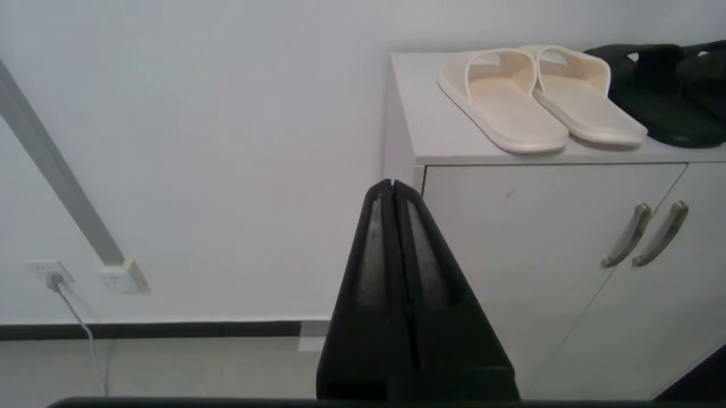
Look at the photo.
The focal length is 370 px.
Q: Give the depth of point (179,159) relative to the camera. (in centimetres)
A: approximately 54.2cm
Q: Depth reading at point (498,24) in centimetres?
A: approximately 45.2cm
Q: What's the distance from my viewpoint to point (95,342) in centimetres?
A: approximately 82.0cm
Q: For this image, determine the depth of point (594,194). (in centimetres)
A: approximately 30.4cm
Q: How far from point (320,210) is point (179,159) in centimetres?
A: approximately 22.6cm
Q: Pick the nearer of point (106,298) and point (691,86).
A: point (691,86)
